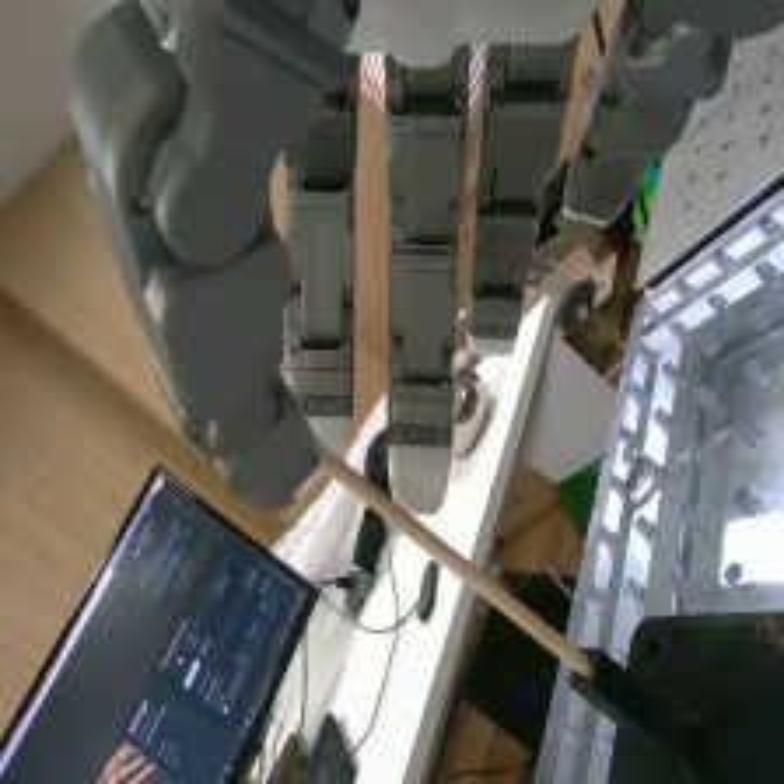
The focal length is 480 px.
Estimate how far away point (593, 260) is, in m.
2.10
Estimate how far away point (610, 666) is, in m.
0.15
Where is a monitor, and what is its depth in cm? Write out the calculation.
Pixel: (173, 666)
Edge pixels: (70, 619), (262, 728)
Span in the image = √((262 − 70)² + (728 − 619)²) = 221 px
Physical span ≈ 33.0 cm
Distance from the camera = focal length × physical span / span in the image = 480 × 33.0 / 221 = 71.7 cm
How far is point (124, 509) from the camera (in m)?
2.36
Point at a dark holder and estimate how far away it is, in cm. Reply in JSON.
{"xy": [698, 701], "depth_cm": 16.3}
